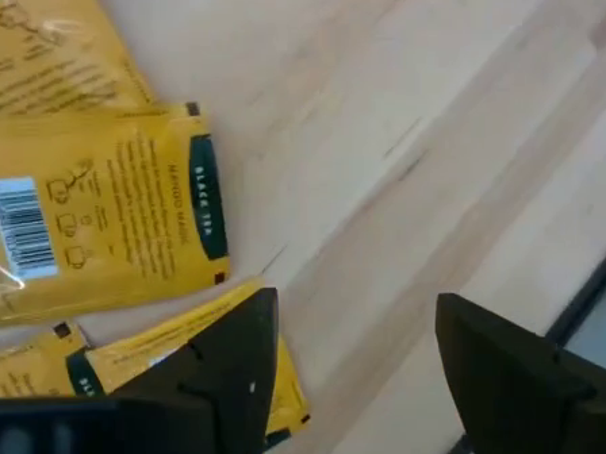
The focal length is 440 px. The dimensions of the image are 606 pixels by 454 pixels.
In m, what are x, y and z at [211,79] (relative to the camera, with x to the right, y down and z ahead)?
(-0.031, -0.050, 0.149)

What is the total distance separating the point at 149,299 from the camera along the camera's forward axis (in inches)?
6.10

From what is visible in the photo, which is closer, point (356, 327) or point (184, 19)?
point (184, 19)

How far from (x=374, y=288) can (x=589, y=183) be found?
135 millimetres

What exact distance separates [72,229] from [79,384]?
0.182 ft

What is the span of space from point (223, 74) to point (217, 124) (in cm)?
1.7

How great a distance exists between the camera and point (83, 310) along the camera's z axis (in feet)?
0.486

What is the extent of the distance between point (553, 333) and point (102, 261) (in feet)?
0.765

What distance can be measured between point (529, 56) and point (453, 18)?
0.148ft

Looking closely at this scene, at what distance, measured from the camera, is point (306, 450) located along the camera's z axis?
0.197 m

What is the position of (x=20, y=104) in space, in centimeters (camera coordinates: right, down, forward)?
(-8.1, -3.5, 12.9)

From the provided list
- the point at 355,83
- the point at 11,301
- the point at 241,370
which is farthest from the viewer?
the point at 355,83

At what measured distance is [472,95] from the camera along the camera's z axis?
187mm

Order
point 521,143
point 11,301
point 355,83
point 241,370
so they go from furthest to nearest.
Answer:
point 521,143, point 355,83, point 11,301, point 241,370

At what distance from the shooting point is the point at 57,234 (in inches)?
5.41

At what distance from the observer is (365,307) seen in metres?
0.192

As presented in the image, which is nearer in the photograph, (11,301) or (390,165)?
(11,301)

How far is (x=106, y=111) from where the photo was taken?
0.449ft

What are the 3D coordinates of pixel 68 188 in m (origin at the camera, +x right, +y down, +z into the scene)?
(-0.071, -0.012, 0.135)

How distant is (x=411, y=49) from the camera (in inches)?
6.80

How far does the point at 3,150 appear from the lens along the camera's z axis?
12.7 centimetres

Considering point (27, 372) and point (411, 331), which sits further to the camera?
point (411, 331)
